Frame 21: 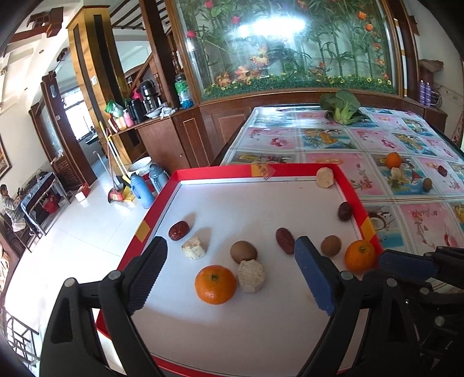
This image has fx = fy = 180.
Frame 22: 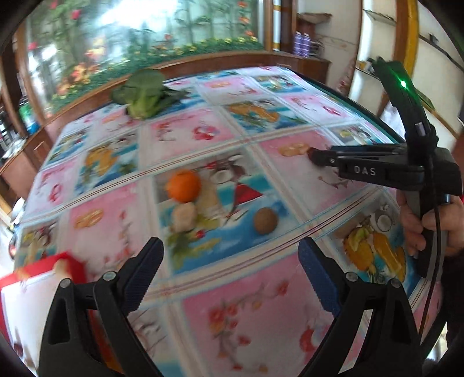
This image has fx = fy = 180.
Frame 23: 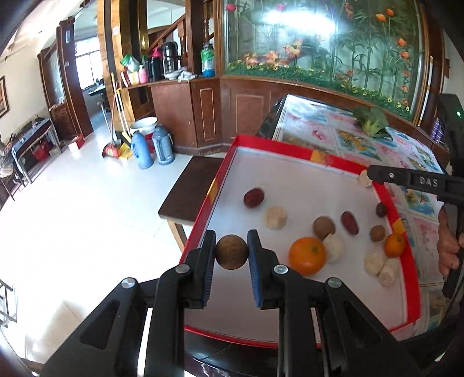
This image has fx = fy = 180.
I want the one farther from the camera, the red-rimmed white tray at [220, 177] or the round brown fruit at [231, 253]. red-rimmed white tray
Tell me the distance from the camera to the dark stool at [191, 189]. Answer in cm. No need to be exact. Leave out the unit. 62
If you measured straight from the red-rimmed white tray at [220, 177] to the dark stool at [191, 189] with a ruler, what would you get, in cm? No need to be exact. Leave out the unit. 43
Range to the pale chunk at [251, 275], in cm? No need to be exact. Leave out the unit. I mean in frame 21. 14
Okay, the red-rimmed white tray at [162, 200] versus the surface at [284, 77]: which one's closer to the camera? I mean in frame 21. red-rimmed white tray at [162, 200]
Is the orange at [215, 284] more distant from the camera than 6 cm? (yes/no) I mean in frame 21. Yes
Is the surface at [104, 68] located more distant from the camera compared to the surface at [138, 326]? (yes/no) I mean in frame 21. Yes
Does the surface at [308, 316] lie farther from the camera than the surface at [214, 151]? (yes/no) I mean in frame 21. No
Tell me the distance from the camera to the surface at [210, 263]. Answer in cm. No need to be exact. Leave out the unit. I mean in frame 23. 9
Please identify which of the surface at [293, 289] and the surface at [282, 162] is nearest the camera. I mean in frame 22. surface at [293, 289]
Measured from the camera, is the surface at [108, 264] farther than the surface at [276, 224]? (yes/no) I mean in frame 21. Yes
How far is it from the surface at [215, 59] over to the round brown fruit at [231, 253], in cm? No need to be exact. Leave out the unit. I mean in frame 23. 147
